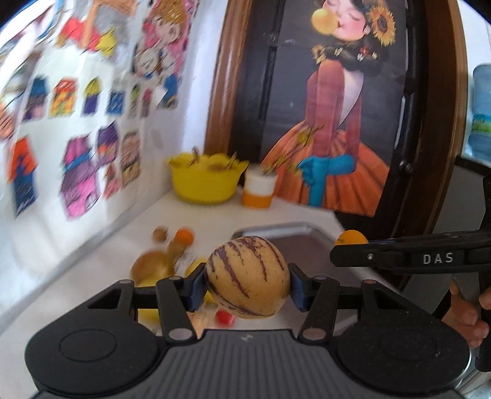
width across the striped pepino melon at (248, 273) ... 0.05 meters
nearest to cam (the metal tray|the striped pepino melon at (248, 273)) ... the striped pepino melon
